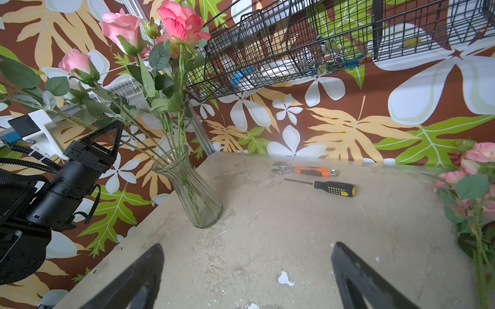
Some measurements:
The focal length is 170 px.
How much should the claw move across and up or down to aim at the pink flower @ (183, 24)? 4.2 inches left / 5.5 inches up
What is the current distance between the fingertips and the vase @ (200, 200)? 15.7 inches
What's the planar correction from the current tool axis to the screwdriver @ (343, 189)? 8.6 inches right / 6.2 inches down
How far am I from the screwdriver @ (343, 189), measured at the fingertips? 14.9 inches
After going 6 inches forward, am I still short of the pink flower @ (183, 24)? Yes
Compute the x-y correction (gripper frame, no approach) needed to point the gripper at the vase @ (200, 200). 5.0 inches left / 8.8 inches down
